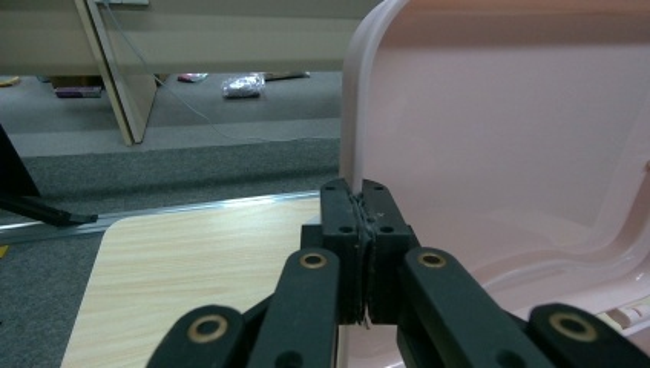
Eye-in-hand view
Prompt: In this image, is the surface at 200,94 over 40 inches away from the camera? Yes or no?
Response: yes

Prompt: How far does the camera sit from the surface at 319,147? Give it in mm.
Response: Around 1602 millimetres.

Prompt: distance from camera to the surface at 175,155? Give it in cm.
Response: It's roughly 147.7 centimetres from the lens.

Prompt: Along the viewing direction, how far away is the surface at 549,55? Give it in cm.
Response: Around 17.1 centimetres.

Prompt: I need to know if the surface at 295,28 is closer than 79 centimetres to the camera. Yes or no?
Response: no

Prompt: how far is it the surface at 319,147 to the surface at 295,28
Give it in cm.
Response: I'd say 53.5 centimetres.

